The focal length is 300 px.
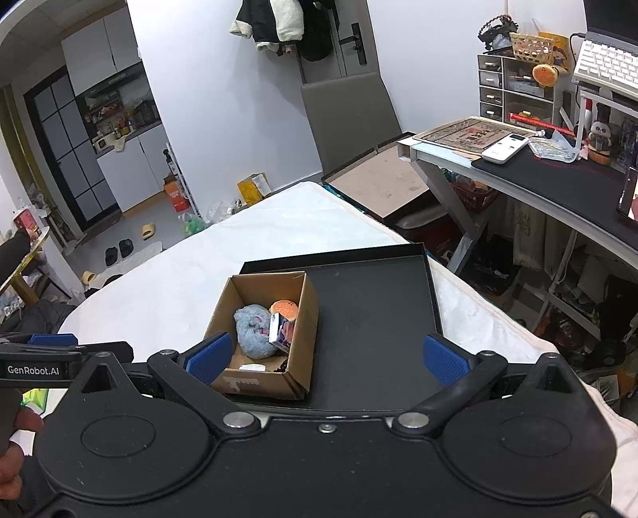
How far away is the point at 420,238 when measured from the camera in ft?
2.525

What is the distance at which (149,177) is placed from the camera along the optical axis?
7.868 ft

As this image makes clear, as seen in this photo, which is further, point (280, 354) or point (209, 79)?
point (209, 79)

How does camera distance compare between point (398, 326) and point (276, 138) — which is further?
point (276, 138)

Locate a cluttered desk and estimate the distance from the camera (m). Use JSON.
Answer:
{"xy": [558, 175], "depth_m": 0.351}

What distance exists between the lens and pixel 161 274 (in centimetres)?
76.1

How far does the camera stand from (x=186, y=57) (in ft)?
3.940

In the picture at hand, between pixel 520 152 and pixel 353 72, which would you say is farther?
pixel 353 72

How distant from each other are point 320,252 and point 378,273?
6.18 inches

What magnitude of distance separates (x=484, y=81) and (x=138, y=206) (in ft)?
9.706

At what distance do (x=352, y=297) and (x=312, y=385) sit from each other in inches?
7.33

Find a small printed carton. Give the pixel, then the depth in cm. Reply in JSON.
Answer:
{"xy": [282, 330], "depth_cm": 43.5}

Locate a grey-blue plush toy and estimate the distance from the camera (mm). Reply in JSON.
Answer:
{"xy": [253, 330], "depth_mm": 457}

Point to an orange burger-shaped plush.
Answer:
[284,309]

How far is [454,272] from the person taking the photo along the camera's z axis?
852 millimetres

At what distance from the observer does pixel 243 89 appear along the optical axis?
1.462 m

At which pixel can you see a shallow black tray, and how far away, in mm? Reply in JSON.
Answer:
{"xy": [371, 319], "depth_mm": 502}

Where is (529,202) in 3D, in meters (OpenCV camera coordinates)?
(0.300, -0.089, 0.355)

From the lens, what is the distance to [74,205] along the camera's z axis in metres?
2.438

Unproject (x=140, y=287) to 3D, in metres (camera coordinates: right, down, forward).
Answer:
(-0.527, 0.071, 0.738)

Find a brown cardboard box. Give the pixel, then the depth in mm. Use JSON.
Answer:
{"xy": [258, 383], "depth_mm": 374}

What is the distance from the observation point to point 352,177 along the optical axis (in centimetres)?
92.4

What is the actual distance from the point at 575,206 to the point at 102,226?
3.523 m
